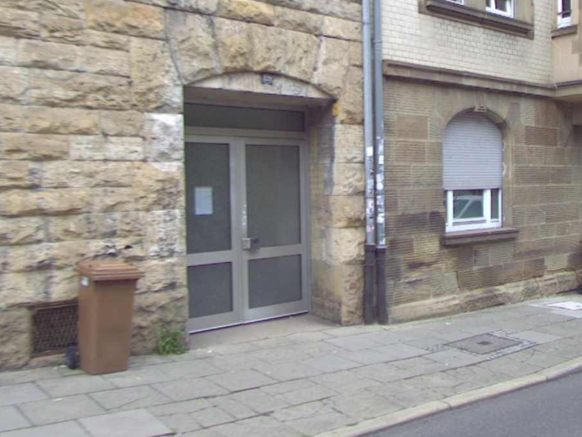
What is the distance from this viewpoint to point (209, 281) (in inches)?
296

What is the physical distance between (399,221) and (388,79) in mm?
1741

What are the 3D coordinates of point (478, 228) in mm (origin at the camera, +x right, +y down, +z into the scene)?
(2707, 148, 9111)

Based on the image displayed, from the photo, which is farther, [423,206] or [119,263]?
[423,206]

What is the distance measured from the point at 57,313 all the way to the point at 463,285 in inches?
216

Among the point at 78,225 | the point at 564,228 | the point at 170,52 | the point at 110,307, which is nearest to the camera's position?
the point at 110,307

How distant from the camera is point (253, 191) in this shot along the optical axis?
7.87 metres

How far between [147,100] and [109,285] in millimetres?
1797

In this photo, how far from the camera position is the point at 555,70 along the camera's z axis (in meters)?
10.3

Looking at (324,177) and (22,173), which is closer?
(22,173)

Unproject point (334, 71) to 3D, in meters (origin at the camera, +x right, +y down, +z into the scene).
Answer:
(0.53, -1.69, 7.63)

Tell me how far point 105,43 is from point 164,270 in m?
2.14

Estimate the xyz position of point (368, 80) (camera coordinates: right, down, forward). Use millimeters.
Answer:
(964, -1631, 7844)

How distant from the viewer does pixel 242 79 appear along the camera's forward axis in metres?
6.96

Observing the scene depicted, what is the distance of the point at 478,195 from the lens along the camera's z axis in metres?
9.66

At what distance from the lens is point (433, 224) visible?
28.3 feet

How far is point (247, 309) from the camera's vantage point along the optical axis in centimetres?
785

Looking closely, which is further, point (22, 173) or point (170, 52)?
point (170, 52)

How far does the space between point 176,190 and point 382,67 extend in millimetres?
3080

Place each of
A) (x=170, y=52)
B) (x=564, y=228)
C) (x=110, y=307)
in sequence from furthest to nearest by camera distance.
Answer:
(x=564, y=228)
(x=170, y=52)
(x=110, y=307)

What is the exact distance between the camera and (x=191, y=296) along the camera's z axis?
24.2 ft

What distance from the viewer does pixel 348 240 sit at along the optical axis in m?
7.89

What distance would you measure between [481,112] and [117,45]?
5582mm
